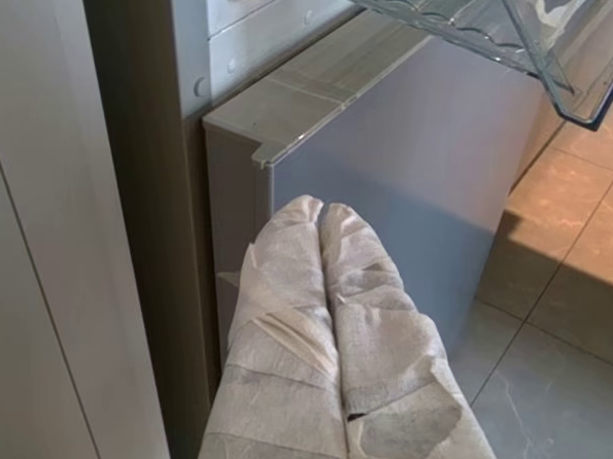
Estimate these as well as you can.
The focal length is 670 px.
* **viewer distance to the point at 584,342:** 127.2 centimetres
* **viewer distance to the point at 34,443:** 39.8 centimetres
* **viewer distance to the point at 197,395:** 53.2 centimetres
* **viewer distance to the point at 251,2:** 39.1 centimetres
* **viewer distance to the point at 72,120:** 32.0 centimetres
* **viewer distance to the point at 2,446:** 37.3 centimetres
